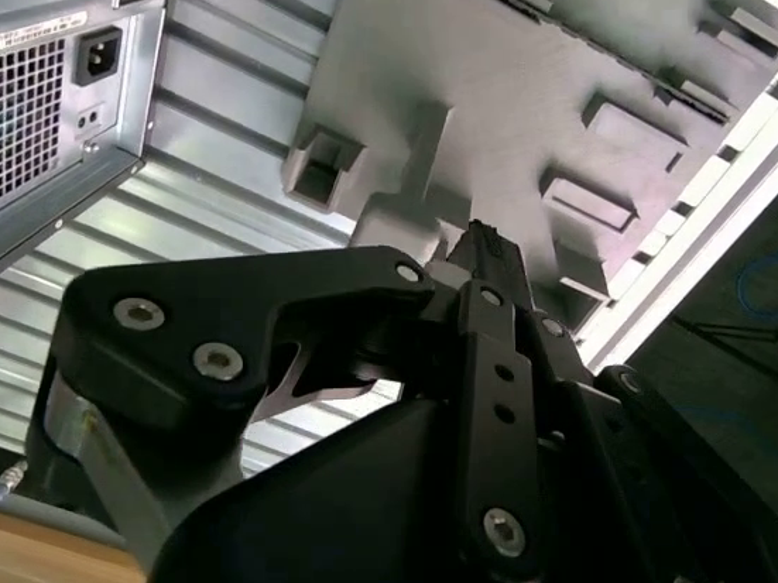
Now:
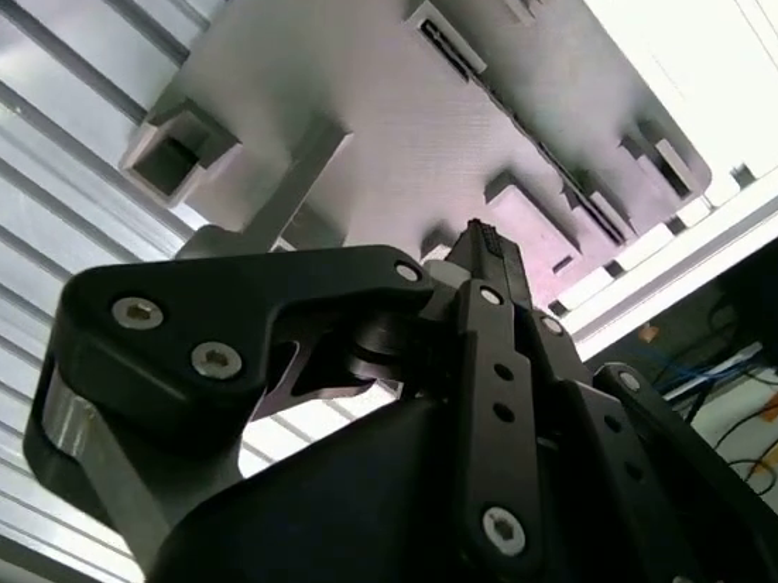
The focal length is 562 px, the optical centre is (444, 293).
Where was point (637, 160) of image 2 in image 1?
[718, 37]
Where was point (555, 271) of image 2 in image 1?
[668, 171]
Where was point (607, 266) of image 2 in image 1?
[719, 152]
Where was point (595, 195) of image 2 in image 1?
[686, 84]
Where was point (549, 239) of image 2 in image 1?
[655, 142]
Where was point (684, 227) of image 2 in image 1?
out of view
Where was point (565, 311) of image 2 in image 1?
[690, 209]
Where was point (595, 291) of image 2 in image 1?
[714, 181]
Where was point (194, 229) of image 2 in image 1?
[348, 233]
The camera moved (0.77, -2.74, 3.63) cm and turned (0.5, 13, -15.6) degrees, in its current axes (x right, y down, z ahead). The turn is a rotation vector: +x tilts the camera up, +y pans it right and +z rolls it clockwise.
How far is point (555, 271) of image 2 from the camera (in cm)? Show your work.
In image 1: (668, 171)
Lens distortion: small
Without the rotation = (668, 171) rotated by (-0.5, -13, 15.6) degrees = (553, 228)
Shift in y = 228 − 271 = -43 px
Pixels from centre = 228 − 293 = -65 px
Depth = (focal length × move down − pixels from centre × move ahead) / shift = (562 × (-2.74) − (-65) × 3.63) / (-43) = (-1539.88 − (-235.95)) / (-43) = -1303.93 / (-43) = 30.3 cm
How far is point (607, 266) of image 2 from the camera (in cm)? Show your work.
In image 1: (719, 152)
Lens distortion: small
Without the rotation = (719, 152) rotated by (-0.5, -13, 15.6) degrees = (599, 225)
Shift in y = 225 − 266 = -41 px
Pixels from centre = 225 − 293 = -68 px
Depth = (focal length × move down − pixels from centre × move ahead) / shift = (562 × (-2.74) − (-68) × 3.63) / (-41) = (-1539.88 − (-246.84)) / (-41) = -1293.04 / (-41) = 31.5 cm
